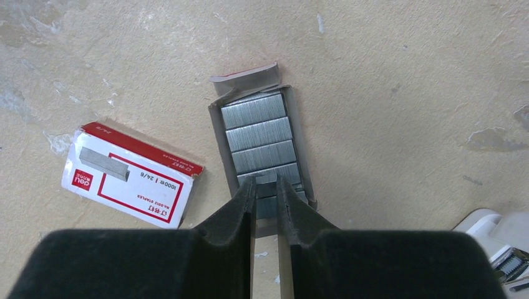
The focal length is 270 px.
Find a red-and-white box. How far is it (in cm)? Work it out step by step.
Position in the image: (121, 172)
Edge pixels: (69, 150), (187, 200)
Apparent span = √((187 − 69)² + (200 − 150)²) = 128 px
Actual span ≈ 6.8 cm
Depth = focal length × actual span / apparent span = 270 × 6.8 / 128 = 14.3 cm
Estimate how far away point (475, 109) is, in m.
0.15
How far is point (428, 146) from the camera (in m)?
0.15
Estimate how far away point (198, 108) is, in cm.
15.1
